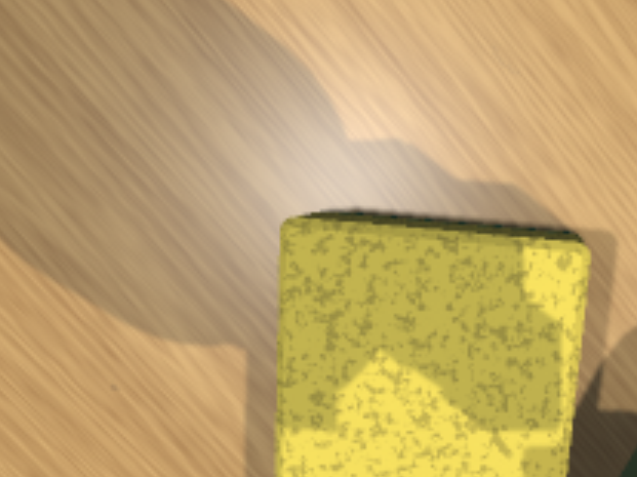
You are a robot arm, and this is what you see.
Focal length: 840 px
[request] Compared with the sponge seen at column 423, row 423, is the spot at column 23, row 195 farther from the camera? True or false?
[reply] True
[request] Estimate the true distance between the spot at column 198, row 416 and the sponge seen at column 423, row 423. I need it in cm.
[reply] 7.2 cm
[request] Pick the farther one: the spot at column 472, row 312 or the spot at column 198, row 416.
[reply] The spot at column 198, row 416
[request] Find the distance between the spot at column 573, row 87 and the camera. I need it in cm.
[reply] 19.7 cm
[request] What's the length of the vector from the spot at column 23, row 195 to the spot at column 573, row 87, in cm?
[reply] 13.9 cm
